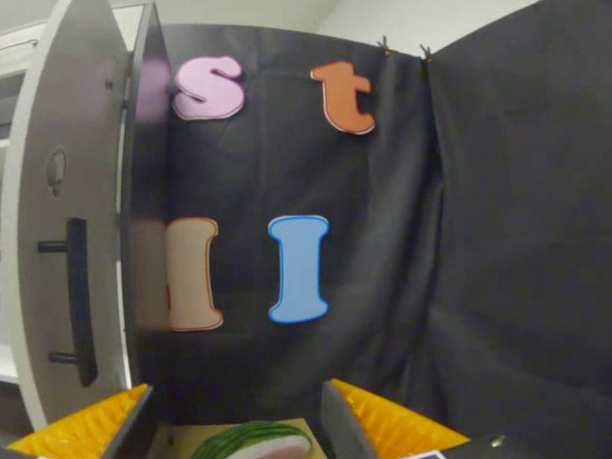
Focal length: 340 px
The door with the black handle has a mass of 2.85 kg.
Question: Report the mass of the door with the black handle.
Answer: The door with the black handle has a mass of 2.85 kg.

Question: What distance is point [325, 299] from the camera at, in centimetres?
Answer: 86 centimetres

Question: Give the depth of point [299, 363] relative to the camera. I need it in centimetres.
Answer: 83 centimetres

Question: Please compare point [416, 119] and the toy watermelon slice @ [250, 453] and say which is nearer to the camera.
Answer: The toy watermelon slice @ [250, 453]

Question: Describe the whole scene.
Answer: Colourful cut-out letters, including a pink s and an orange-brown t, are on a dark backdrop, with a tan and a blue letter shape below them. An open pale door with a black handle stands on the left. At the bottom, two orange-padded gripper fingers flank a green object with a pale face on a light-coloured surface.

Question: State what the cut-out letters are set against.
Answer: The letters are set against a dark, black fabric-like backdrop.

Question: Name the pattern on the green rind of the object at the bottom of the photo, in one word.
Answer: Striped

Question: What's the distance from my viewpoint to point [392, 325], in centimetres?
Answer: 91 centimetres

